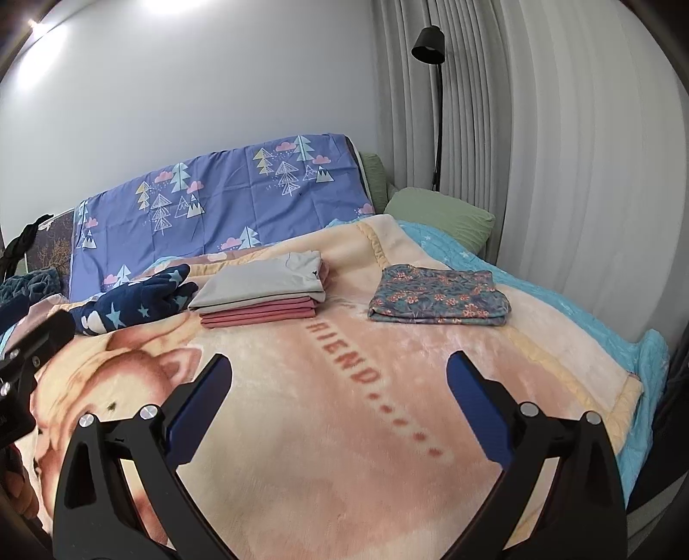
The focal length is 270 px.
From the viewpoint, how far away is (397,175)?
4.469 feet

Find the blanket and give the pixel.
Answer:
(344, 430)

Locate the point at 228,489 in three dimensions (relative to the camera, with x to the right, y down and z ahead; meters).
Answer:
(-0.102, 0.189, 0.167)

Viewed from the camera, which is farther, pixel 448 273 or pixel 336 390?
pixel 448 273

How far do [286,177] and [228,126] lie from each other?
0.455 m

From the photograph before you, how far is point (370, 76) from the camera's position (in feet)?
4.119

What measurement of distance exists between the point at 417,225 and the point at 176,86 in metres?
1.364

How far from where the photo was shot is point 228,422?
237 millimetres

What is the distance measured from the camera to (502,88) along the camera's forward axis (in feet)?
2.044

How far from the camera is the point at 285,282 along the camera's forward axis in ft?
1.426

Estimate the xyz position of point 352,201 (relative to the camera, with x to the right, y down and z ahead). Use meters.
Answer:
(0.050, -0.349, 1.133)

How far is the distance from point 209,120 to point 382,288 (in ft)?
4.052

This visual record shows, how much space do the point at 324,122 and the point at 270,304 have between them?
1261 mm

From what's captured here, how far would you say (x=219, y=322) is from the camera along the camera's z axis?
1.299 ft

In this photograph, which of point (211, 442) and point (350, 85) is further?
point (350, 85)

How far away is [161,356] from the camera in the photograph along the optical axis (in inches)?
12.95

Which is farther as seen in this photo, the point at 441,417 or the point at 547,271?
the point at 547,271

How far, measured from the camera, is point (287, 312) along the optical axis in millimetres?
405
